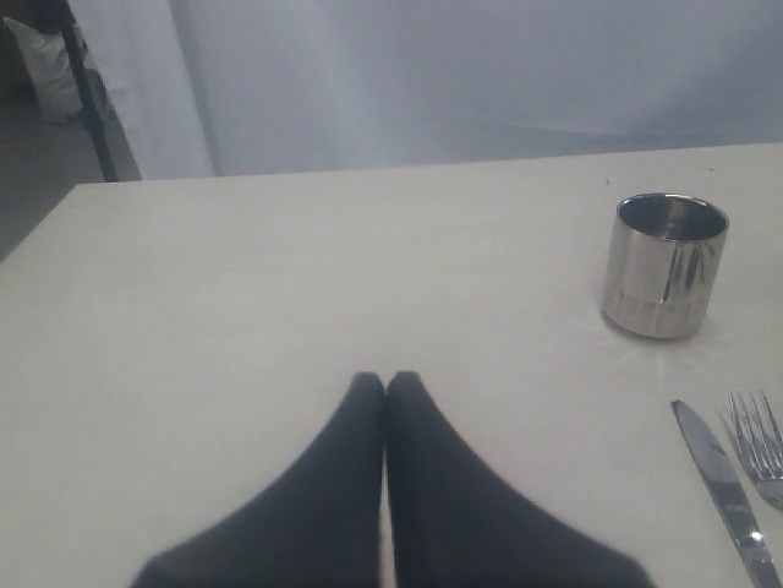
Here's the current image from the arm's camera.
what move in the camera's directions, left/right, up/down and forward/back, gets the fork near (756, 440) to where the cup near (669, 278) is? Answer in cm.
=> 2.5 centimetres to the left / 8.7 centimetres up / 4.8 centimetres forward
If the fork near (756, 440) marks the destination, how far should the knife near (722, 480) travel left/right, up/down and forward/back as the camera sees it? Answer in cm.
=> 3.0 centimetres to the right / 1.5 centimetres up / 2.1 centimetres forward
